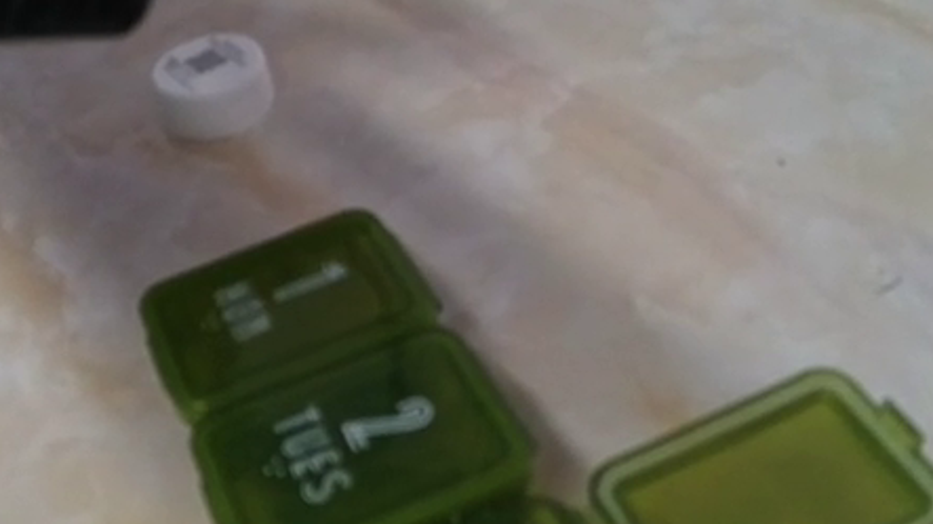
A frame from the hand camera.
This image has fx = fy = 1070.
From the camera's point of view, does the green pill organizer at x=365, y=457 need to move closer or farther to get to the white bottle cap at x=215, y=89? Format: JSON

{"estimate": "farther"}

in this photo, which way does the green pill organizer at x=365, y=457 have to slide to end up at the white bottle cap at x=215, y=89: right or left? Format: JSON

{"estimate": "left"}

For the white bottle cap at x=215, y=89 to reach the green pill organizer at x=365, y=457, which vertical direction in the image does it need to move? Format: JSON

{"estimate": "down"}

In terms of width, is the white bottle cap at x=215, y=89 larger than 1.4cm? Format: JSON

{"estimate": true}

